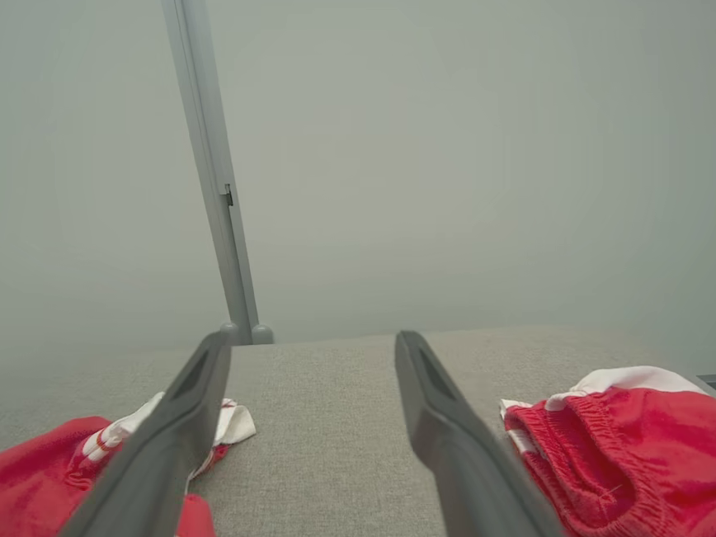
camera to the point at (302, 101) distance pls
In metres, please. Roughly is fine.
about 0.63 metres
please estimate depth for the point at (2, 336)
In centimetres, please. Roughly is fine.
about 75 centimetres
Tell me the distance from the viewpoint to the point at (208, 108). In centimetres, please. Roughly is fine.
about 63 centimetres
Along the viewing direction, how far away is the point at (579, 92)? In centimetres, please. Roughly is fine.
about 65 centimetres
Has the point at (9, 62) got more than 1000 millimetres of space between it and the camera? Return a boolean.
false
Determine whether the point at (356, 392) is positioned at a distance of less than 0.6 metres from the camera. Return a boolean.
true
